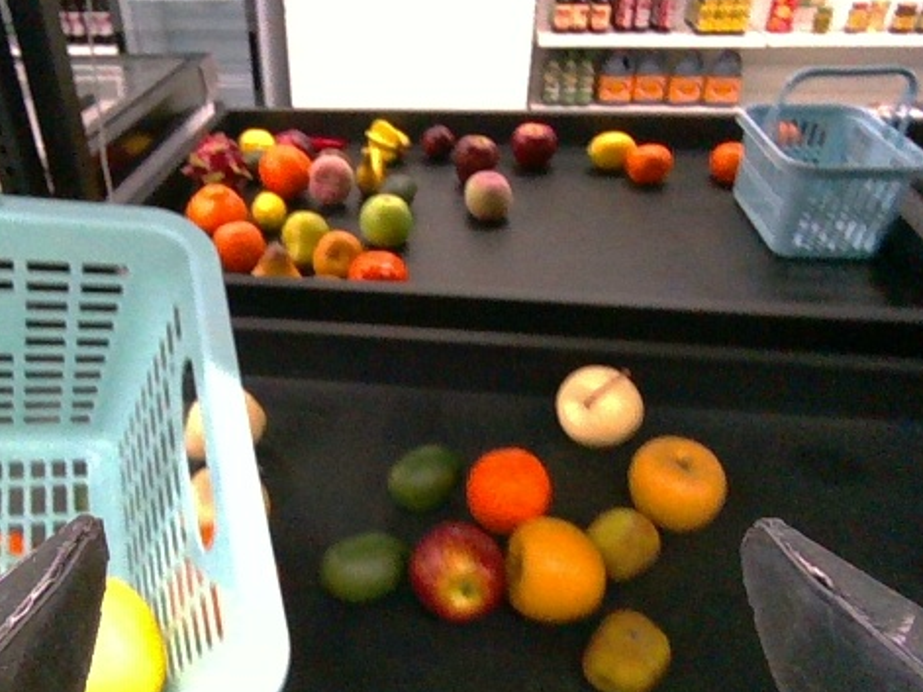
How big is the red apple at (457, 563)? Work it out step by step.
Actual span: about 8.8 cm
Endpoints: (457, 522), (457, 622)
Apparent span = 622 - 522 = 100 px
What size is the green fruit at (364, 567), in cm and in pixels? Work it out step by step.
Actual span: about 8.1 cm
Endpoints: (322, 582), (407, 553)
Apparent span = sqrt((407 - 322)^2 + (582 - 553)^2) = 90 px
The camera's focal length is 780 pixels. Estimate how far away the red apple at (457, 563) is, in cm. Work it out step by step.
Distance from the camera = focal length * actual span / apparent span = 780 * 8.8 / 100 = 68.6 cm
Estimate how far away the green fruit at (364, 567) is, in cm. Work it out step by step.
Distance from the camera = focal length * actual span / apparent span = 780 * 8.1 / 90 = 70.2 cm
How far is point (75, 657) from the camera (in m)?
0.091
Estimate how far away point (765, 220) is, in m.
1.176
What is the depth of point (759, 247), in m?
1.238
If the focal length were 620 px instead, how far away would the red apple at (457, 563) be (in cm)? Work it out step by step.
Distance from the camera = focal length * actual span / apparent span = 620 * 8.8 / 100 = 54.6 cm
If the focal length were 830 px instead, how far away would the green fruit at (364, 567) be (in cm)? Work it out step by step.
Distance from the camera = focal length * actual span / apparent span = 830 * 8.1 / 90 = 74.7 cm
